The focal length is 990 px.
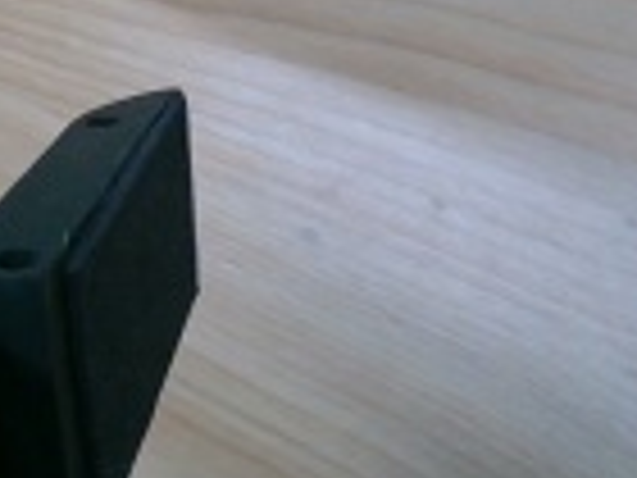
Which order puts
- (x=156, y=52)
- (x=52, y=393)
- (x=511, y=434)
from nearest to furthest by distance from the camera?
(x=52, y=393) < (x=511, y=434) < (x=156, y=52)

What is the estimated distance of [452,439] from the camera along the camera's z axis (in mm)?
152

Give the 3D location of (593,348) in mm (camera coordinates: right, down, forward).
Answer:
(43, 17, 154)

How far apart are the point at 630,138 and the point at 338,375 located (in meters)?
0.065

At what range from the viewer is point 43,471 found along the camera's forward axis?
7.7 cm

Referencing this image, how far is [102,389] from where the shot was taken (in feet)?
0.258

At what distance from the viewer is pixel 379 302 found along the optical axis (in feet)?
0.541

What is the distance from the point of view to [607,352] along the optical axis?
6.06 inches

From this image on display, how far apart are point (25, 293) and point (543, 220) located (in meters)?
0.111

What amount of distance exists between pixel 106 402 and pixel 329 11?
0.129 m

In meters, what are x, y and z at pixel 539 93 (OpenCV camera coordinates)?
(0.041, -0.027, 0.177)

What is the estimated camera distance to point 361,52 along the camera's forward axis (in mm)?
188

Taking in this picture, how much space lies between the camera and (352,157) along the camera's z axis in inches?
7.02

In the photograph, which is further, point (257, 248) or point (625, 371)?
point (257, 248)

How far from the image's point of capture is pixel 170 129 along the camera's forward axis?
9.6 centimetres

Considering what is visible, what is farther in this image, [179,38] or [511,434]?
[179,38]

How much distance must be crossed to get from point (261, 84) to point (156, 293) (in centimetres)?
10.2

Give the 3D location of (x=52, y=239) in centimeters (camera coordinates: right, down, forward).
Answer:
(-2.0, 0.0, 7.6)

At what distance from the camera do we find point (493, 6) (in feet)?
0.617

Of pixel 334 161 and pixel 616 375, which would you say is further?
pixel 334 161

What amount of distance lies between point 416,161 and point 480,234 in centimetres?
1.8

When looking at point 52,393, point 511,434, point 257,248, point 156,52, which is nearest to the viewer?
point 52,393

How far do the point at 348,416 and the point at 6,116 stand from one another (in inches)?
3.60
